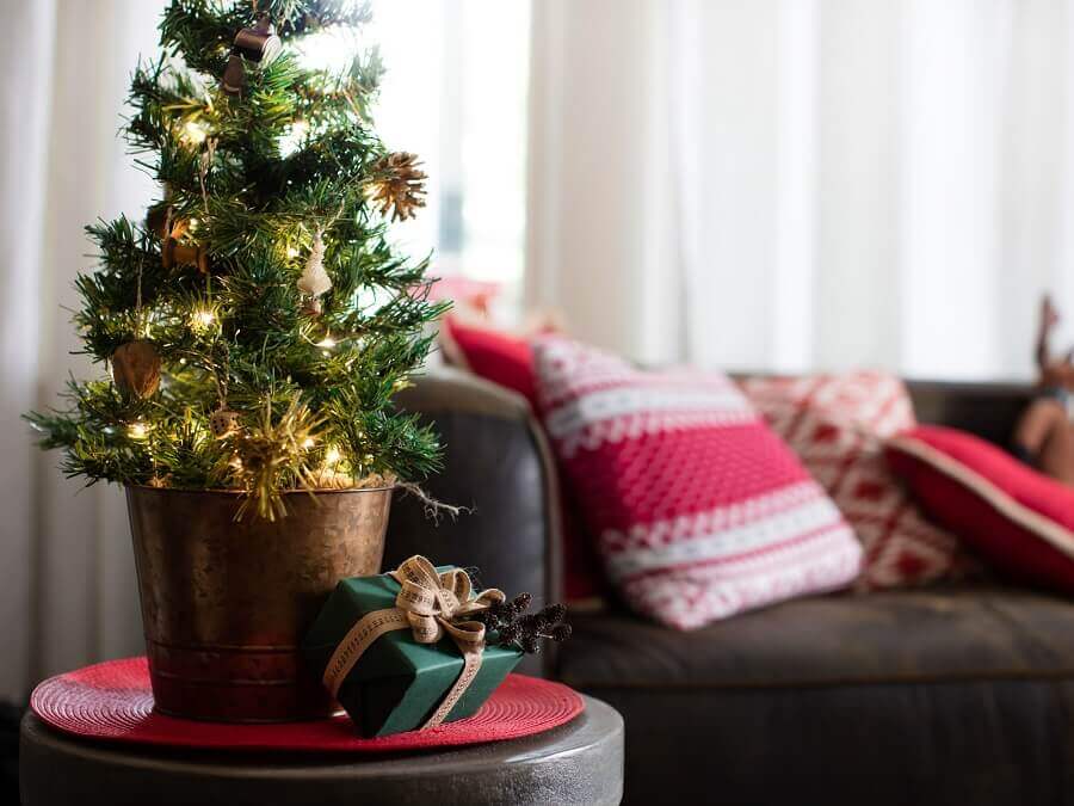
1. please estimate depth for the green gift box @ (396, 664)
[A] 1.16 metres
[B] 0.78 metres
[A] 1.16 metres
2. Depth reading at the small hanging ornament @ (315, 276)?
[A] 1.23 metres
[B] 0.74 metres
[A] 1.23 metres
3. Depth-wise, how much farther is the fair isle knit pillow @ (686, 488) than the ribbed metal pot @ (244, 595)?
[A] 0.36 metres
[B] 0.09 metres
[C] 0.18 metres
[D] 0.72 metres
[D] 0.72 metres
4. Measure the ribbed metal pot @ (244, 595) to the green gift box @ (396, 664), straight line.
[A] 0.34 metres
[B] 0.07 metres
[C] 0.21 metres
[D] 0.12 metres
[D] 0.12 metres
